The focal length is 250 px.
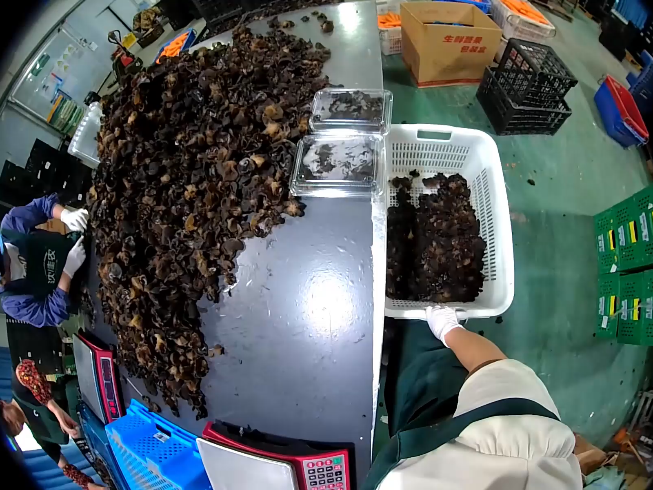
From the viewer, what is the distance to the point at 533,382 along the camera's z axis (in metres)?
0.17

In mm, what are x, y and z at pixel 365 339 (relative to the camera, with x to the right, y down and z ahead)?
(67, 165, 414)

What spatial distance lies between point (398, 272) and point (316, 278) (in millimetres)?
482

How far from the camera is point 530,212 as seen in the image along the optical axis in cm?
102.4

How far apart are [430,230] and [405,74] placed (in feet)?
3.89

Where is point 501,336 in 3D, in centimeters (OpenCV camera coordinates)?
(85.4, 45.4, 95.3)

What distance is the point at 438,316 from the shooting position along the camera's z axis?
54.9cm

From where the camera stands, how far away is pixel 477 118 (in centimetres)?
116.4

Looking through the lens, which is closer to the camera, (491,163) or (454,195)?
(491,163)

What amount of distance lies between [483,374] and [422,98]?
154.7cm

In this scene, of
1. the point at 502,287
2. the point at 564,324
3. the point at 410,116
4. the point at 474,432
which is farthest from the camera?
the point at 410,116

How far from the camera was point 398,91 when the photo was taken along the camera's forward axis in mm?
1343

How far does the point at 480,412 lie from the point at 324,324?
310mm

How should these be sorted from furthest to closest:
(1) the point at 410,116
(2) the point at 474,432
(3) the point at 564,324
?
(1) the point at 410,116 → (3) the point at 564,324 → (2) the point at 474,432

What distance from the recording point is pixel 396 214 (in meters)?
0.91

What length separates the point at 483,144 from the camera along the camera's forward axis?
2.080 feet

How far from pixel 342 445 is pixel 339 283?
32.9 cm

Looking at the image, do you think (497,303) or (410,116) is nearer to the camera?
(497,303)

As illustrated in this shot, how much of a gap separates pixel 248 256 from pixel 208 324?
184 millimetres

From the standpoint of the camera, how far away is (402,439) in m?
0.18

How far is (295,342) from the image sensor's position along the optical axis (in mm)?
443

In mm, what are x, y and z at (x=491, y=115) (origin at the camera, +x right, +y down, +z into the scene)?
(972, -790, 1114)

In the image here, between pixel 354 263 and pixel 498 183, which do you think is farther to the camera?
pixel 498 183
